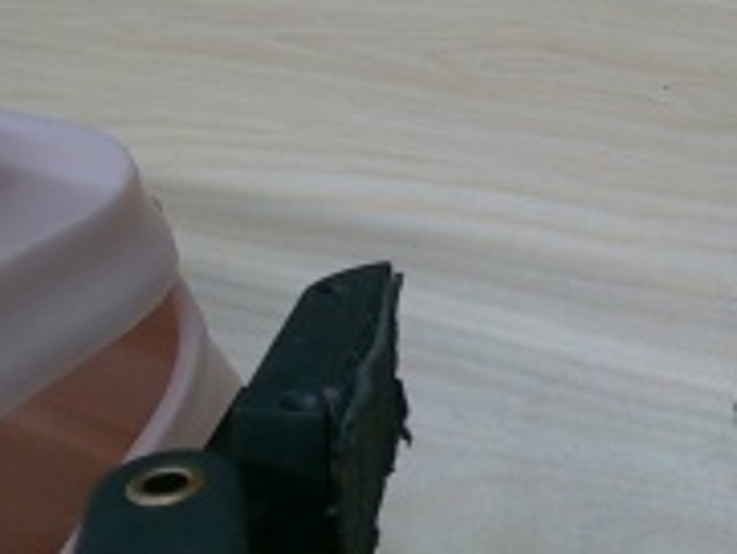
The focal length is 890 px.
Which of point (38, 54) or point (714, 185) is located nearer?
point (714, 185)

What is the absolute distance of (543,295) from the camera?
0.278 meters

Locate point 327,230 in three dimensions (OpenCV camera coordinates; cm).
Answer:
(-1.3, -1.7, 32.0)

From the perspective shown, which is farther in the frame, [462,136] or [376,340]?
[462,136]

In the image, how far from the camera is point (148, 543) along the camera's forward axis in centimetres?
6.4

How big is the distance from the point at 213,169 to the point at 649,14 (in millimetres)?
183

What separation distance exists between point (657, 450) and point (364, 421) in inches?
7.11

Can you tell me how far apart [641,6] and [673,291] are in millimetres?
142

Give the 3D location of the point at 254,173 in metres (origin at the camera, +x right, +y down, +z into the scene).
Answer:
(-0.042, -0.040, 0.348)

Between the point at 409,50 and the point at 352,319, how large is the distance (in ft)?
0.969

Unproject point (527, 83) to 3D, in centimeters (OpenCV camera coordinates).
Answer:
(6.2, -7.5, 33.7)

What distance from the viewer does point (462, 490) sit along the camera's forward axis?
247mm

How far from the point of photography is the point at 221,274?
1.054ft

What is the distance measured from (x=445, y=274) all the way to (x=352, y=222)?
0.044 m

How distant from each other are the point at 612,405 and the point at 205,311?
0.143 metres

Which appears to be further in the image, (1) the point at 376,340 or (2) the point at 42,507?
(2) the point at 42,507

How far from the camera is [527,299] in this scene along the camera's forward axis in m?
0.279

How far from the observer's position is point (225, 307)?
1.022 feet

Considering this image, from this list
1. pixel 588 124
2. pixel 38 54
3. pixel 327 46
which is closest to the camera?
pixel 588 124

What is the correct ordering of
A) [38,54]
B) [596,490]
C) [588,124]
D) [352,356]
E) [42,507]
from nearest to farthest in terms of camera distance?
1. [352,356]
2. [596,490]
3. [42,507]
4. [588,124]
5. [38,54]

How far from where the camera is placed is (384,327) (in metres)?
0.090

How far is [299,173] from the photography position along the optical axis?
0.342m

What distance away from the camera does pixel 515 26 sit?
36.0 centimetres
